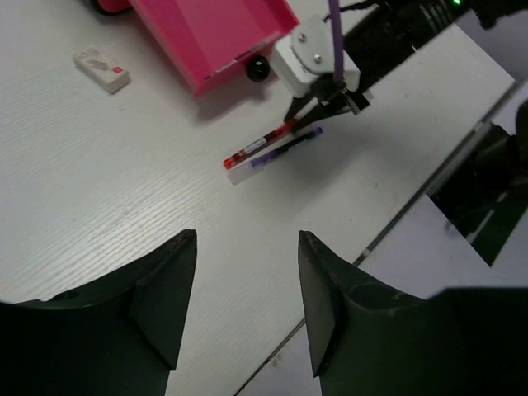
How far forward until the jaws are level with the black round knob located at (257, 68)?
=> Close to 0.274 metres.
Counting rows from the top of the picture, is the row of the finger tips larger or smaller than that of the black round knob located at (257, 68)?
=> The row number is larger for the finger tips.
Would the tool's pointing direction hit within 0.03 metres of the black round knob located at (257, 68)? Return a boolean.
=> false
